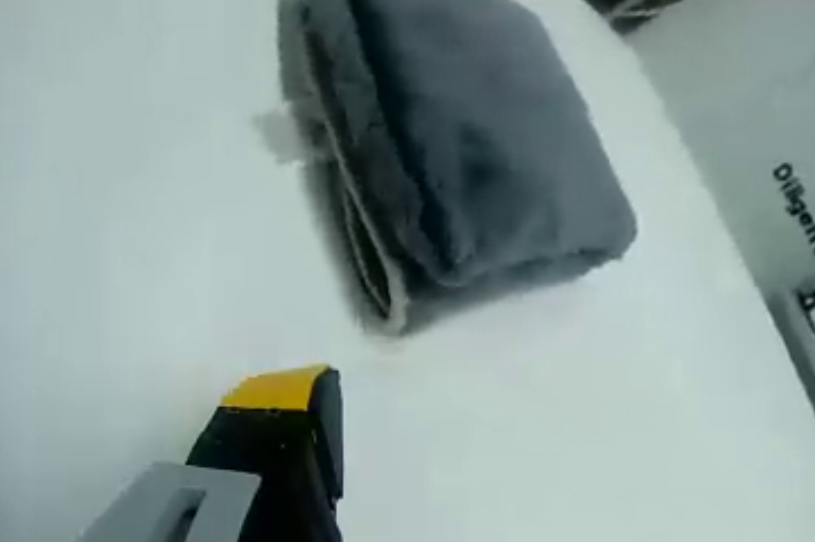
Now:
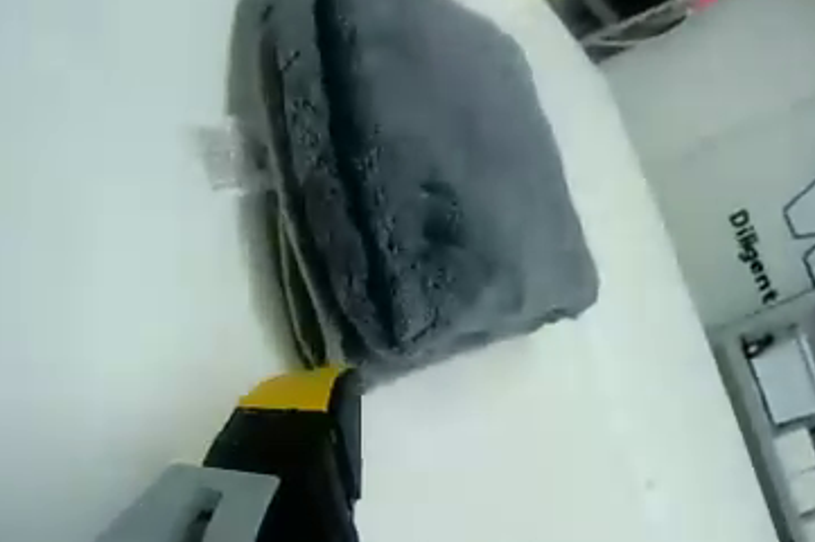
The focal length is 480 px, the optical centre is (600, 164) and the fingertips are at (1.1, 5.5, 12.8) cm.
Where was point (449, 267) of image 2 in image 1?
[490, 200]
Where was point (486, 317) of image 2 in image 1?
[528, 247]
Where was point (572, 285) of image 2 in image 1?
[608, 220]
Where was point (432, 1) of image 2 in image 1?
out of view
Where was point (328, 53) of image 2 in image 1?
[367, 39]
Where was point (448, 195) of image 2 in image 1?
[484, 142]
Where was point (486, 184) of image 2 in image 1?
[518, 133]
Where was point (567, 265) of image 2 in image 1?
[602, 203]
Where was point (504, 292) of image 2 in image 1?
[542, 224]
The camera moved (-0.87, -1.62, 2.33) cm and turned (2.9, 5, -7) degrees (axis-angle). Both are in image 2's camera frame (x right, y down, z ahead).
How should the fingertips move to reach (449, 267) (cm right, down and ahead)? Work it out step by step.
Match in image 1: (490, 200)
Lens distortion: too large to triangulate
Depth ≈ 14.0 cm
Right of the camera ≈ -4.6 cm
Down from the camera ≈ 3.2 cm
Offset = (right, down, depth) − fingertips = (-4.6, 3.2, 14.0) − (1.1, 5.5, 12.8) = (-5.7, -2.3, 1.2) cm
Between the fingers? no
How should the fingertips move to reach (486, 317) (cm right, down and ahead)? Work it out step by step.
Match in image 1: (528, 247)
Lens distortion: too large to triangulate
Depth ≈ 15.0 cm
Right of the camera ≈ -3.8 cm
Down from the camera ≈ 5.1 cm
Offset = (right, down, depth) − fingertips = (-3.8, 5.1, 15.0) − (1.1, 5.5, 12.8) = (-4.9, -0.4, 2.2) cm
Between the fingers? no
